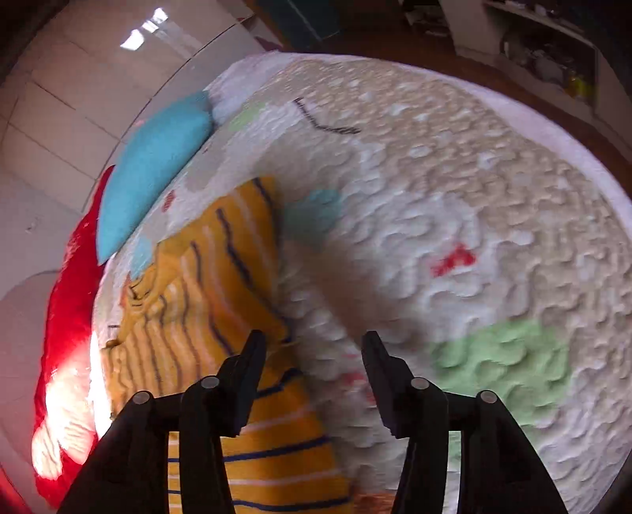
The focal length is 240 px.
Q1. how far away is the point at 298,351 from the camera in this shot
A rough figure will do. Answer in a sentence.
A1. I'd say 15 centimeters.

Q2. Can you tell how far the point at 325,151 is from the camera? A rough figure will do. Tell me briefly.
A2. Maybe 20 centimeters.

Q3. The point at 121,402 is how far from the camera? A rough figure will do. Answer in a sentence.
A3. It's roughly 24 centimeters from the lens.

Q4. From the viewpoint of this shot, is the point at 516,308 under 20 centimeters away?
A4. Yes

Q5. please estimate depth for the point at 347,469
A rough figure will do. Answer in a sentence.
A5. That's 11 centimeters.

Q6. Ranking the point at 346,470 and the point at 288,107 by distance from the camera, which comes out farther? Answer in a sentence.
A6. That's the point at 288,107.

